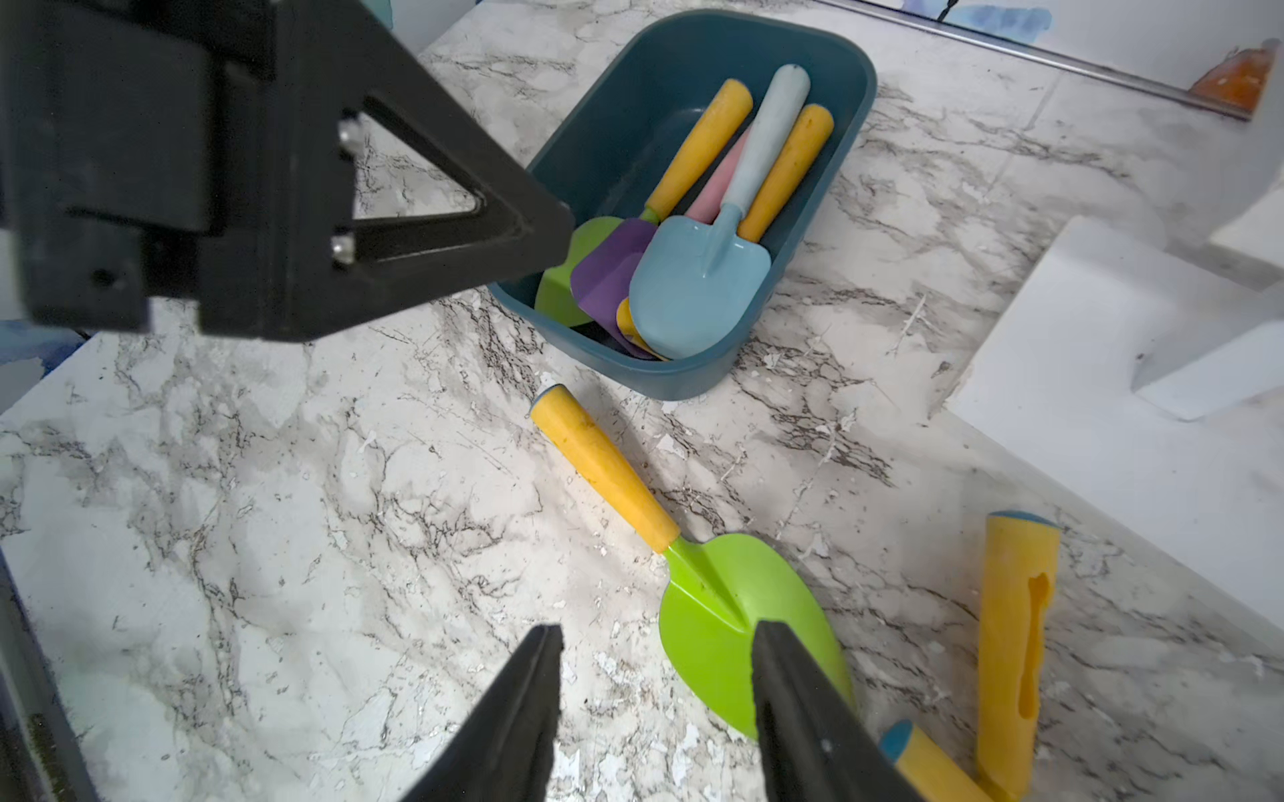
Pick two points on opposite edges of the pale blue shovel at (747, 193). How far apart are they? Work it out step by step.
Real size ≈ 17.3 cm
Edges: (653, 348), (801, 107)
Apparent size = √((801 - 653)² + (348 - 107)²) = 283 px
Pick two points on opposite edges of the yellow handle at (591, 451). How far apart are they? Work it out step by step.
Real size ≈ 10.0 cm
Edges: (541, 394), (672, 542)
Apparent size = √((672 - 541)² + (542 - 394)²) = 198 px
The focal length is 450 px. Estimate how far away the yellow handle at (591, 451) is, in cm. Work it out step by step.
Distance from the camera = focal length × real size / apparent size = 450 × 10.0 / 198 = 22.7 cm
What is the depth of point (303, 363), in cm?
32.5
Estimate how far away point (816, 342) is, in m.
0.28
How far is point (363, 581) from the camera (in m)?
0.26
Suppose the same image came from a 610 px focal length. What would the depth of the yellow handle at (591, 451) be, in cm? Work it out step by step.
Distance from the camera = focal length × real size / apparent size = 610 × 10.0 / 198 = 30.8 cm
